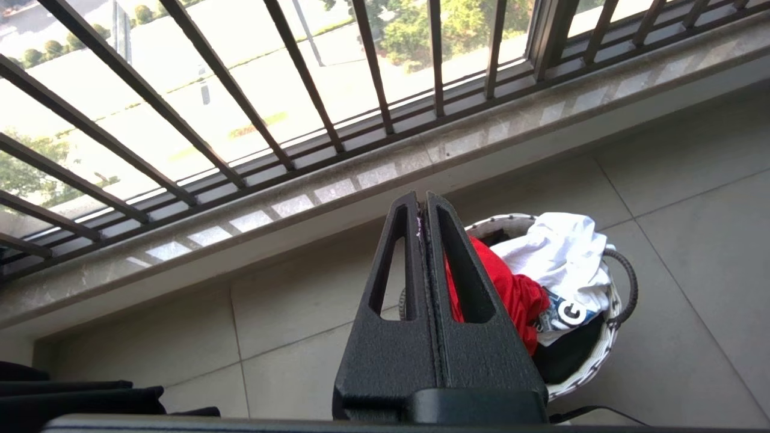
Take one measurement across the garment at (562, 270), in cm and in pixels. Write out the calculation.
True size ≈ 22.1 cm
Edges: (536, 218), (588, 322)
Size in the image = √((588 − 536)² + (322 − 218)²) = 116 px
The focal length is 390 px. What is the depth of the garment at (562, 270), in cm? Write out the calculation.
Distance = focal length × true size / size in the image = 390 × 22.1 / 116 = 74.3 cm
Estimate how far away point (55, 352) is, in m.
1.284
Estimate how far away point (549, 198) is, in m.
1.214
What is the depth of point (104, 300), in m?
1.091
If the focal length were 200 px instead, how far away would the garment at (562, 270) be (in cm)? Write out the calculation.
Distance = focal length × true size / size in the image = 200 × 22.1 / 116 = 38.1 cm
